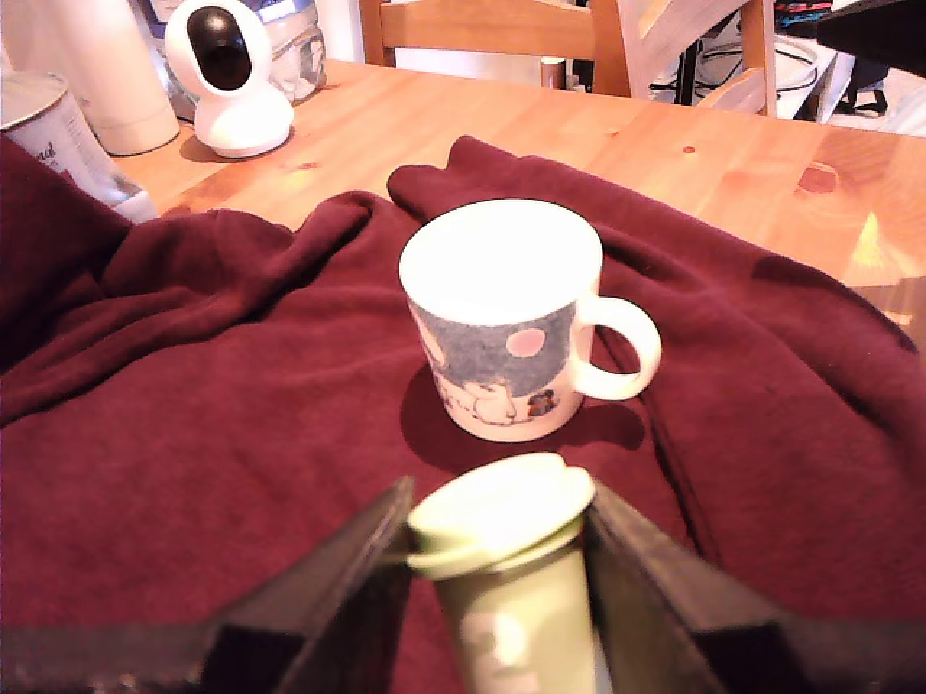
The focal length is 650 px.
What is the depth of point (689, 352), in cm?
31.0
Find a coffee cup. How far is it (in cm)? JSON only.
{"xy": [507, 333], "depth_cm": 24.3}
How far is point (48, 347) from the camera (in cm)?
35.9
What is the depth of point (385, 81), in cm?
65.8
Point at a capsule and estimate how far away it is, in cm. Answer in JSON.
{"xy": [507, 550], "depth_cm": 10.2}
